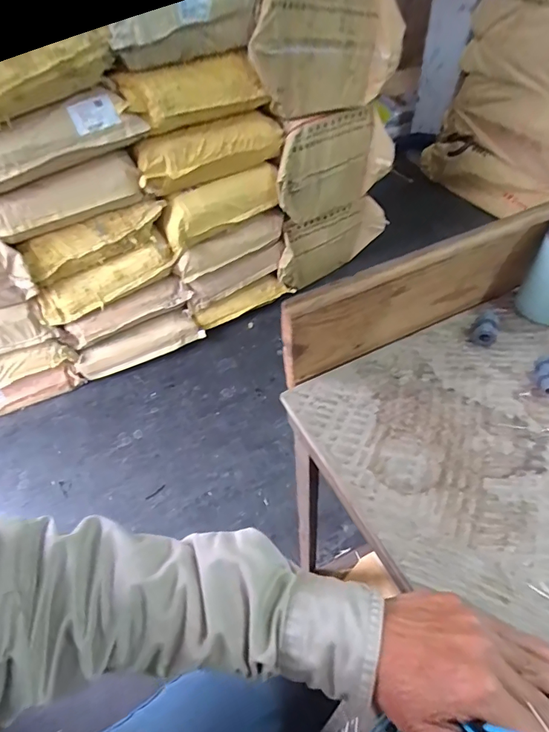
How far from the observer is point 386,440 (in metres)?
0.38

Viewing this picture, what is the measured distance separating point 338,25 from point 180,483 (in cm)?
126.6

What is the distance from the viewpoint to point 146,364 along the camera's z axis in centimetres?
144.8

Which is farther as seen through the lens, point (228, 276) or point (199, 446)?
point (228, 276)

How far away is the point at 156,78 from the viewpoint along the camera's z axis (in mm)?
961

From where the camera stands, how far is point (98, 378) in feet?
4.56

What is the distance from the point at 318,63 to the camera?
1.12 metres

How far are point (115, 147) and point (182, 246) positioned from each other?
30.2 centimetres

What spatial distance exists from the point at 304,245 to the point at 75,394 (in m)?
0.94

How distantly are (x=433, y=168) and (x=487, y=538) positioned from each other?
2.12 metres

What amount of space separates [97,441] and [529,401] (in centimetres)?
117.0

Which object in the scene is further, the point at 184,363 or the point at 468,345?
the point at 184,363

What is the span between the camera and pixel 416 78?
2295 mm

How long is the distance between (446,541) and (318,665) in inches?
5.07

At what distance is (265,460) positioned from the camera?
1.20m

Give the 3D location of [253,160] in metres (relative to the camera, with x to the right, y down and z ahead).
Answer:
(-0.063, -0.601, 1.231)

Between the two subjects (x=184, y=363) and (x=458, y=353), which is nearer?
(x=458, y=353)

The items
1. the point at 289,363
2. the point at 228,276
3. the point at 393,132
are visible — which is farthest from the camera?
the point at 393,132

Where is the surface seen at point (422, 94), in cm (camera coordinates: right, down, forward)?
(69.7, -127.9, 199.0)

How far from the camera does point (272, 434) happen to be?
48.78 inches

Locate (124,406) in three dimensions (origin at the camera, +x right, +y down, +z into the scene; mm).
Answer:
(-480, 129, 1349)

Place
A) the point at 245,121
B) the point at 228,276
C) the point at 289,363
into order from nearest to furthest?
the point at 289,363
the point at 245,121
the point at 228,276

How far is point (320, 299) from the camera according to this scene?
36.0cm
